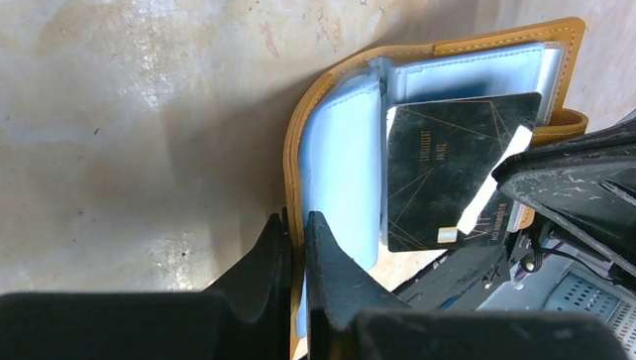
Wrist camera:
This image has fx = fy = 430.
nearer item, the dark card at (x=451, y=172) vs pixel (x=134, y=236): pixel (x=134, y=236)
the wallet at (x=341, y=178) z-depth (centimeters): 16
camera depth of pixel (x=256, y=280) (centimeters): 9
pixel (x=59, y=172) range from camera (centimeters): 10
the blue pocket at (x=466, y=77) z-depth (centimeters): 16
pixel (x=564, y=63) z distance from camera (centimeters): 16
point-to-point distance the dark card at (x=451, y=172)–the wallet at (x=341, y=178) (centimeters): 5
